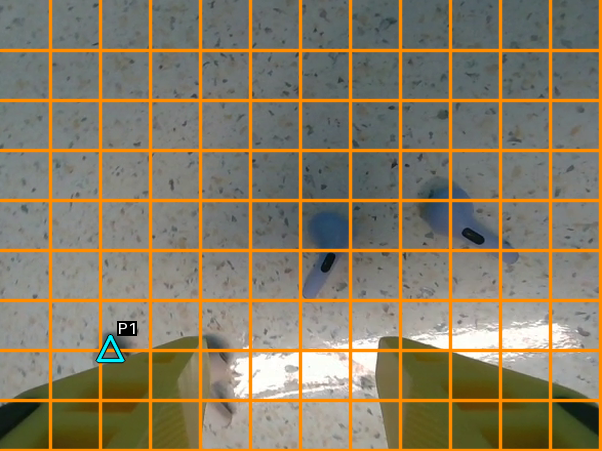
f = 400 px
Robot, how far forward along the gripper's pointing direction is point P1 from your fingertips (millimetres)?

56

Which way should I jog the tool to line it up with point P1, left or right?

left

